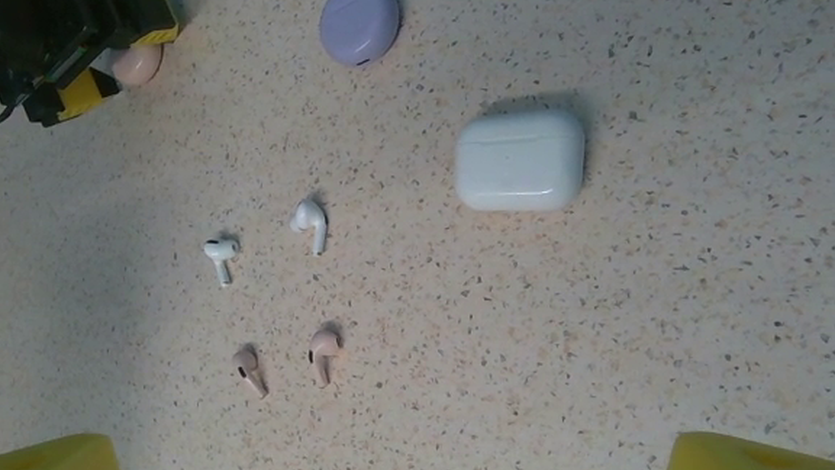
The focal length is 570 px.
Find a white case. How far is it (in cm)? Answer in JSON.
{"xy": [522, 160], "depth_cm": 24.9}
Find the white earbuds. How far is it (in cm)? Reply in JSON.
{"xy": [309, 213], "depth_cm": 32.9}
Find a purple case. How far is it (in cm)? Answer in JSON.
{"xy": [358, 18], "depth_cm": 30.8}
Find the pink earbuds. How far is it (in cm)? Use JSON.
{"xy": [326, 353], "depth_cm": 32.0}
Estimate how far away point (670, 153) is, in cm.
23.5
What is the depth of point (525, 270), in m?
0.27
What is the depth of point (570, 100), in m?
0.26
